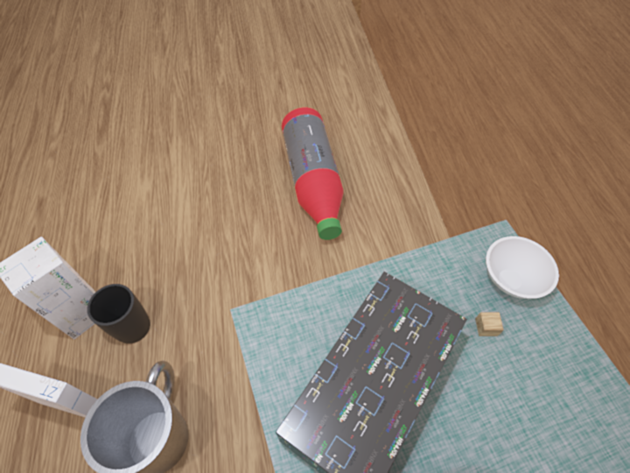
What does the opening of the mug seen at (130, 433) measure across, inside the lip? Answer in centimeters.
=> 6.5 cm
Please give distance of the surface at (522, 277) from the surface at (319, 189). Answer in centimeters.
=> 27.7 cm
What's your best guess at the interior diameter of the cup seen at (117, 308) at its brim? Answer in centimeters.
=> 4.2 cm
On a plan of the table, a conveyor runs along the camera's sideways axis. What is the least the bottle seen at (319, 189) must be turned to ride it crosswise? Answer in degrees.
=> 12°
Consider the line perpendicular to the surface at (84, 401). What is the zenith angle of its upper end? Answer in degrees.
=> 90°
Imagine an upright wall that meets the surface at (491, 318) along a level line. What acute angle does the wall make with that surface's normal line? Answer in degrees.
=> 0°
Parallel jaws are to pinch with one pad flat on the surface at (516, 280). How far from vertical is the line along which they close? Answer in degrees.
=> 1°
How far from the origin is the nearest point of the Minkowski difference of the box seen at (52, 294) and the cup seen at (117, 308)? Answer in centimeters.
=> 1.2 cm
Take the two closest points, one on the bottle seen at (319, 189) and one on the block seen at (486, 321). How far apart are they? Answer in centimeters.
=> 18.8 cm
